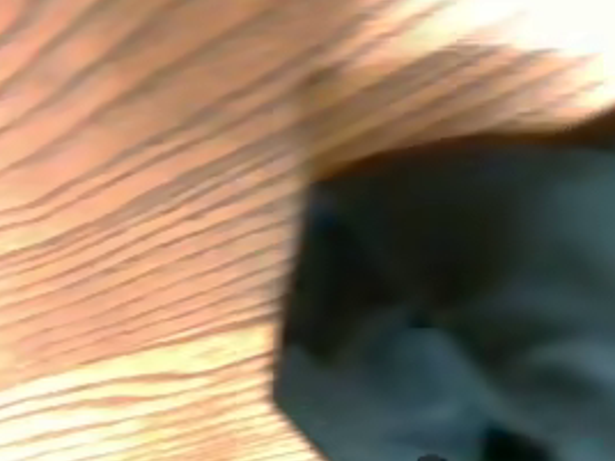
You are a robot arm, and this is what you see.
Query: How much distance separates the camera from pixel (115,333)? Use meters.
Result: Roughly 0.22m
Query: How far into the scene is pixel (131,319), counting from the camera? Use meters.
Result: Roughly 0.22m
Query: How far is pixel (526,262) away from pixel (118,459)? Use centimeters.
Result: Roughly 15cm
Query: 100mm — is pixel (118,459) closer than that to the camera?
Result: Nope
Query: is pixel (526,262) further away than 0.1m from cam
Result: Yep
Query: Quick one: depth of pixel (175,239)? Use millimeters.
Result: Roughly 202mm
